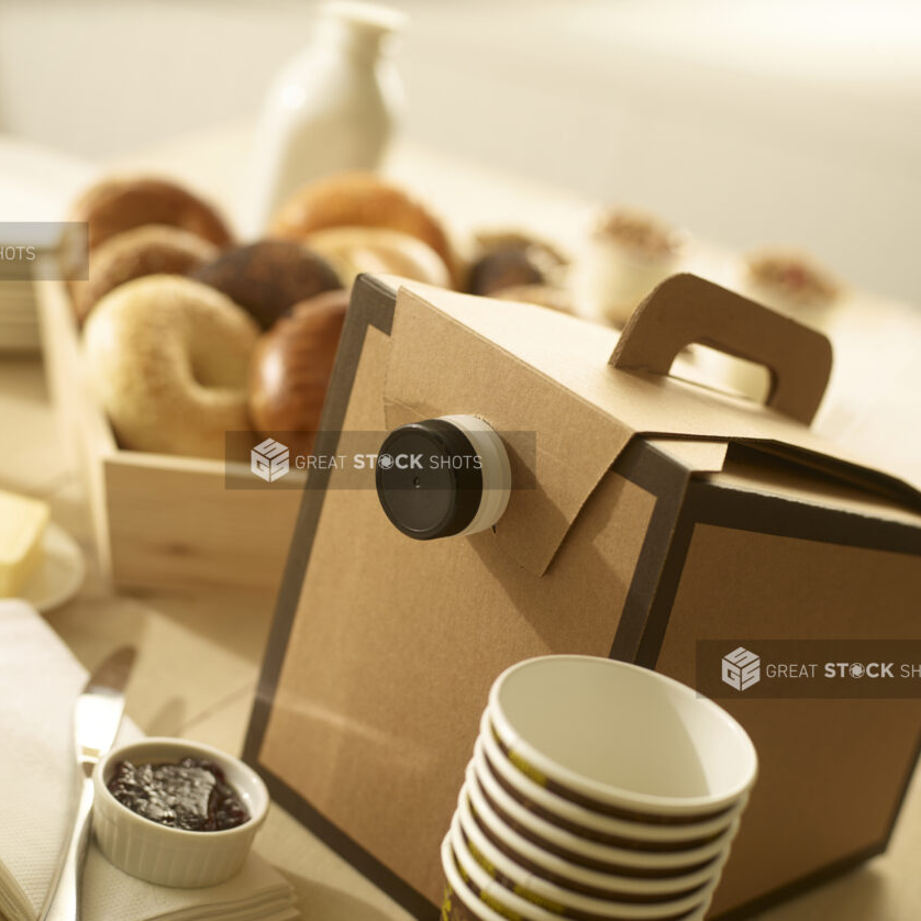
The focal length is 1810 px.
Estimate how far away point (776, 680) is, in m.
0.75
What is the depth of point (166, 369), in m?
0.98
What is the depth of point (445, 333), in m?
0.74
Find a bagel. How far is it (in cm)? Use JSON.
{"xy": [362, 211], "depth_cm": 123.0}
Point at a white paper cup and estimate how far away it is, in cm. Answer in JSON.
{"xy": [573, 869], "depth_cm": 62.9}
